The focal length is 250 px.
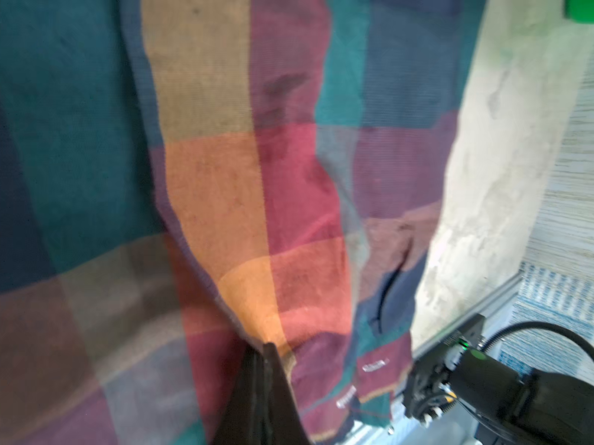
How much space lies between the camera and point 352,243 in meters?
0.127

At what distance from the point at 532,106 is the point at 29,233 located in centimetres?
47.2

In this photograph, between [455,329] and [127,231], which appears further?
[455,329]

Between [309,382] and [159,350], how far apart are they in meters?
0.083

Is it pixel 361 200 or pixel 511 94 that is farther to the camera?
pixel 511 94

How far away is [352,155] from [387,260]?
3.07 inches

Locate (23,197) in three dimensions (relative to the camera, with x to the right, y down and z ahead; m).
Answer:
(-0.073, -0.006, 0.056)

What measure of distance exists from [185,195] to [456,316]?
1.344ft

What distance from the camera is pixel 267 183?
88 millimetres

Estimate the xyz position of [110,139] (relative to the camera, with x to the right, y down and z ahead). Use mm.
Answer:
(-53, -22, 63)

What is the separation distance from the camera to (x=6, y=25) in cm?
4.6

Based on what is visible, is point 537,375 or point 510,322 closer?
point 537,375

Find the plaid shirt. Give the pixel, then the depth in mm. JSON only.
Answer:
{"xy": [218, 184], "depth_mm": 79}

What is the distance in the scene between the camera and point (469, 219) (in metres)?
0.312

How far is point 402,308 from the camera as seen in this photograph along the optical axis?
0.208 meters

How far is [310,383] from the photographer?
142 millimetres

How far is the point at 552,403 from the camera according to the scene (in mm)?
289

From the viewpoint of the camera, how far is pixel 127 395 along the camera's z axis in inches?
3.67
